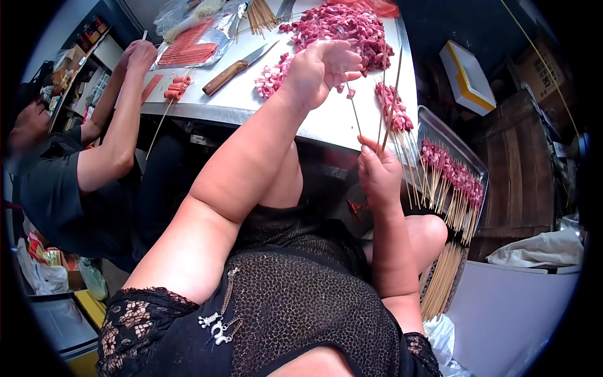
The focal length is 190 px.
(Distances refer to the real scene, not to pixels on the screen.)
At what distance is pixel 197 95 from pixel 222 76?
79 millimetres

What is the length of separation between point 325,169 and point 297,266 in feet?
1.64

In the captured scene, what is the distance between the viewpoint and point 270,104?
0.790 feet

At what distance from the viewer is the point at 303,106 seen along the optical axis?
250 millimetres

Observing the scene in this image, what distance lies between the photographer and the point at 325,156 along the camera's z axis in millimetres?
774

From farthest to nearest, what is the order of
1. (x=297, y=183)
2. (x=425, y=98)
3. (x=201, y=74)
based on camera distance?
(x=425, y=98)
(x=201, y=74)
(x=297, y=183)

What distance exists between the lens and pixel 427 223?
0.36 metres

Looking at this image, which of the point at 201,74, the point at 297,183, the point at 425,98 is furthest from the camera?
the point at 425,98

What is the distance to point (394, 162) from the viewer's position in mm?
289

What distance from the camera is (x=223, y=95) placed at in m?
0.38

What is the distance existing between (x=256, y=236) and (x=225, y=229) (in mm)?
108

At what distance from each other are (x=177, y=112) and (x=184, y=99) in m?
0.04

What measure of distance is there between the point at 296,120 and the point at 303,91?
4.2 cm

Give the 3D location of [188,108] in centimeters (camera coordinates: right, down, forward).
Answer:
(-26.3, -17.6, 38.1)

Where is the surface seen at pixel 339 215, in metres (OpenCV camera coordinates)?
(0.177, 0.143, 0.824)

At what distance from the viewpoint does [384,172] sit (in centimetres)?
28.1

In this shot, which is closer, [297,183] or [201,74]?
[297,183]

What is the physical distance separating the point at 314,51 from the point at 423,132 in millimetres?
614

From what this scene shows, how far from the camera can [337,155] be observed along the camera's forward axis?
2.585 ft

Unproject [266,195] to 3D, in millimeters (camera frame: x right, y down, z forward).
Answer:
(-51, 22, 304)

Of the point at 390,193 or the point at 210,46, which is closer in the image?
the point at 390,193

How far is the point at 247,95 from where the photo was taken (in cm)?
38.1

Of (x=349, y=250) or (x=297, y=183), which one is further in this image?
(x=349, y=250)
